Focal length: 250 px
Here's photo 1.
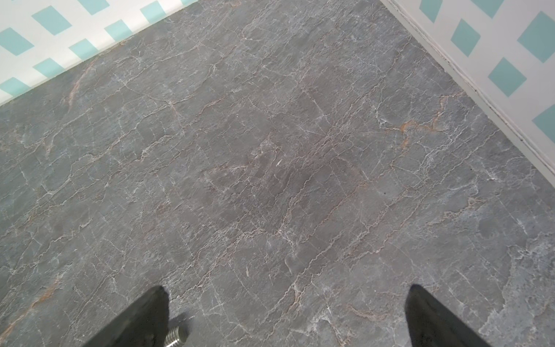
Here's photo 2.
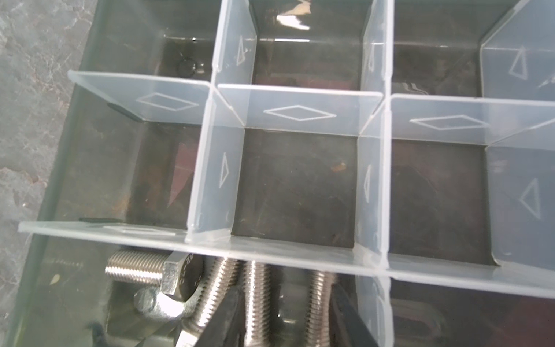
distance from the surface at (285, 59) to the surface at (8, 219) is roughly 21.3 cm
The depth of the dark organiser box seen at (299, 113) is 12.4 cm.
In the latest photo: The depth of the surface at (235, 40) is 12.5 cm.
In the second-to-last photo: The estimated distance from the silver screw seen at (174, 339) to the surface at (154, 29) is 36.3 cm.
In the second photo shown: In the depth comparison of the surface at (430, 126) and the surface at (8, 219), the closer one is the surface at (430, 126).
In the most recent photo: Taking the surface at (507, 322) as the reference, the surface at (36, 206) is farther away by 4.6 cm.
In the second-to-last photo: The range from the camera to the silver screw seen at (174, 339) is 21.4 cm.
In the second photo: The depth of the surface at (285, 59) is 16.4 cm.
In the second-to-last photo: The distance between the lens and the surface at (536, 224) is 19.1 cm.
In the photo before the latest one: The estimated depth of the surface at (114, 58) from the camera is 35.0 cm.
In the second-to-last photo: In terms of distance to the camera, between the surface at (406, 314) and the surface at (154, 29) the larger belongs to the surface at (154, 29).
